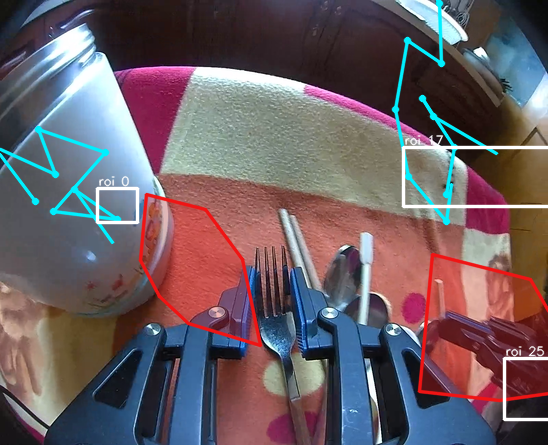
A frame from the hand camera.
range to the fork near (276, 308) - 4.7 inches
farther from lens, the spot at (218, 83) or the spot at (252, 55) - The spot at (252, 55)
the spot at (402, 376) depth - 1.6 inches
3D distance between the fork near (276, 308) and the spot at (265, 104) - 5.7 inches
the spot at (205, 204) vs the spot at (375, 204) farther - The spot at (375, 204)
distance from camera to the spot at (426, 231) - 6.9 inches
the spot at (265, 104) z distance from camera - 5.7 inches
